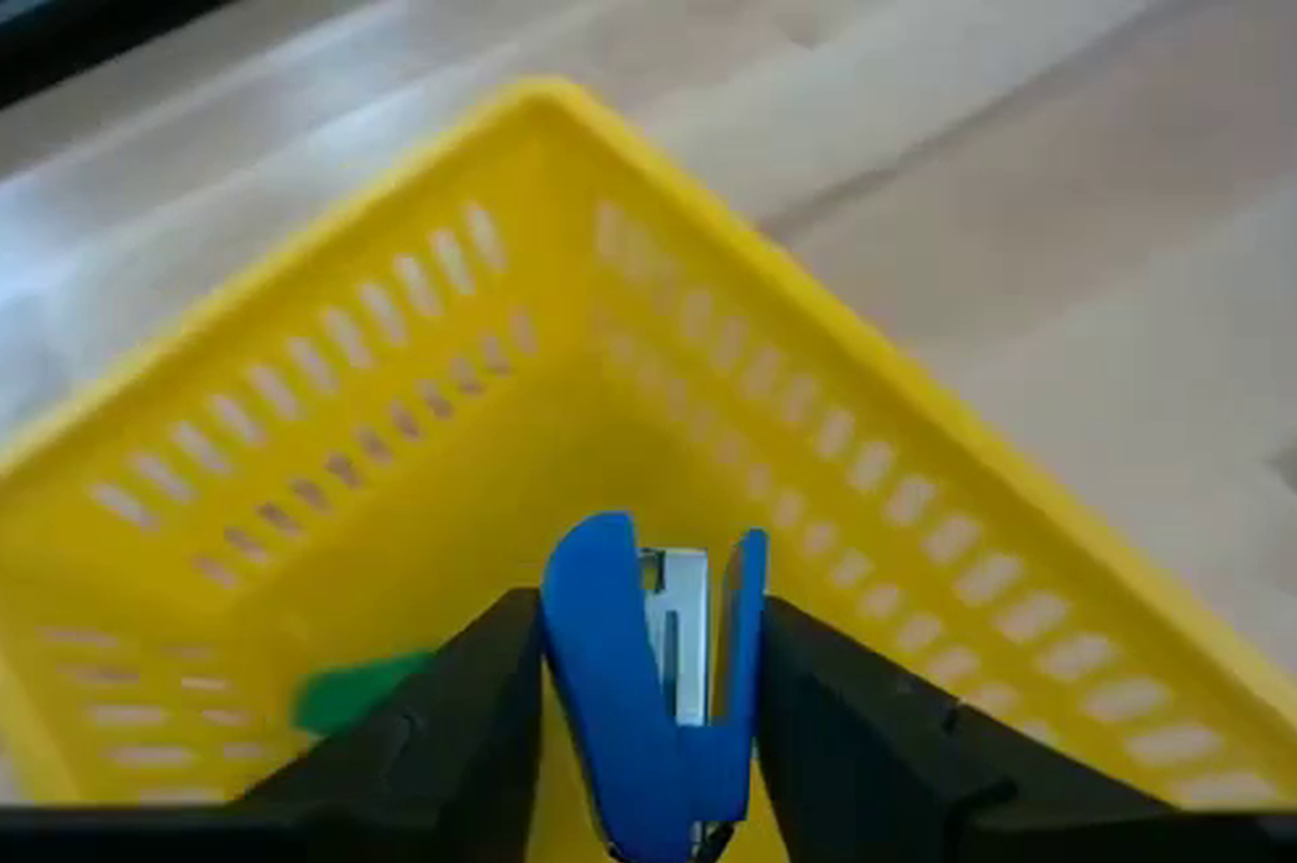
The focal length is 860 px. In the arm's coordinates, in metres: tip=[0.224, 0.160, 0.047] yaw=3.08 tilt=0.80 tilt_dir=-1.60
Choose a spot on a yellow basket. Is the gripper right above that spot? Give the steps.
Yellow basket: at (527, 351)
Where the gripper would land: (645, 630)
Error right in the image ≈ -0.020 m
Error up in the image ≈ 0.068 m
Image right, in the arm's axes = (cos(yaw), sin(yaw)) = (cos(3.08), sin(3.08)) = (-0.998, 0.062)
Image up, in the arm's axes = (-sin(yaw), cos(yaw)) = (-0.062, -0.998)
Move = error right × image right + error up × image up = -0.020 × (-0.998, 0.062) + 0.068 × (-0.062, -0.998) = (0.016, -0.069) m
Goal = tip + move = (0.224, 0.160) + (0.016, -0.069) = (0.240, 0.091) m
Length of the move = √(0.016² + (-0.069)²) = 0.071 m
Lined up (within 0.02 m)? 0.071 ≥ 0.02, so no
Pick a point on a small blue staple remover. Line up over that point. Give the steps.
Small blue staple remover: at (656, 680)
Where the gripper would land: (645, 630)
Error right in the image ≈ 0.000 m
Error up in the image ≈ -0.010 m
Image right, in the arm's axes = (cos(yaw), sin(yaw)) = (cos(3.08), sin(3.08)) = (-0.998, 0.062)
Image up, in the arm's axes = (-sin(yaw), cos(yaw)) = (-0.062, -0.998)
Move = error right × image right + error up × image up = 0.000 × (-0.998, 0.062) + (-0.010) × (-0.062, -0.998) = (0.001, 0.010) m
Goal = tip + move = (0.224, 0.160) + (0.001, 0.010) = (0.225, 0.170) m
Length of the move = √(0.001² + 0.010²) = 0.010 m
Lined up to begin with (within 0.02 m)? 0.010 < 0.02, so yes
